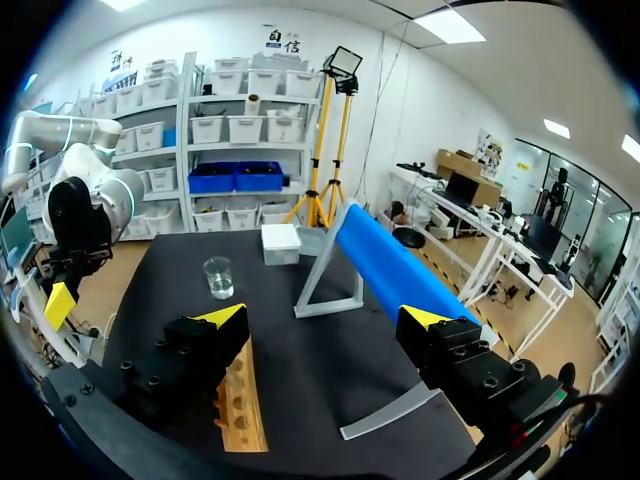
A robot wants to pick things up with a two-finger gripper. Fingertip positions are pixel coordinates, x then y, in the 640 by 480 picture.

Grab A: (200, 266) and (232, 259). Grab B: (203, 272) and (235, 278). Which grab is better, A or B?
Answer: B

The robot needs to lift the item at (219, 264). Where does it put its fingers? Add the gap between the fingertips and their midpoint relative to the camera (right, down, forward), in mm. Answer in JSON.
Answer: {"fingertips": [[202, 278], [236, 271]], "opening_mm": 86, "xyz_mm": [-246, 96, 445]}

